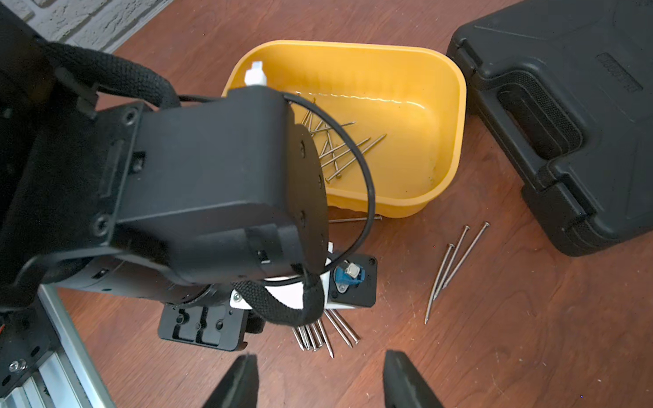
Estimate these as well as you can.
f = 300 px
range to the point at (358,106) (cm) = 35.8
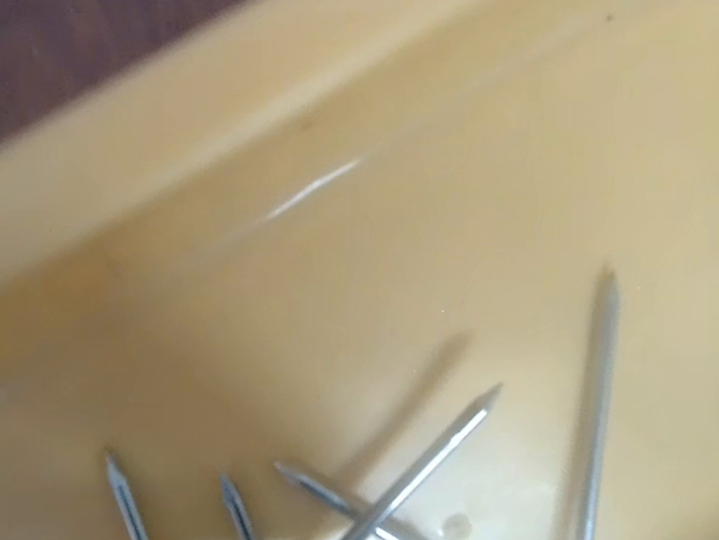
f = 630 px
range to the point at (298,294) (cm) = 10.5
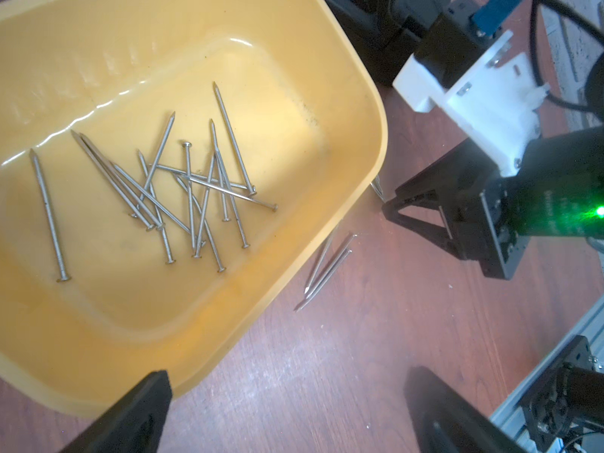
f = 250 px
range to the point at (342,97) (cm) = 20.5
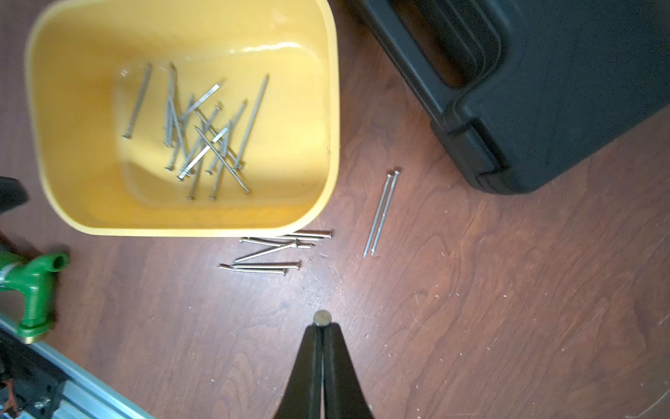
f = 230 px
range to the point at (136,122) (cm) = 22.7
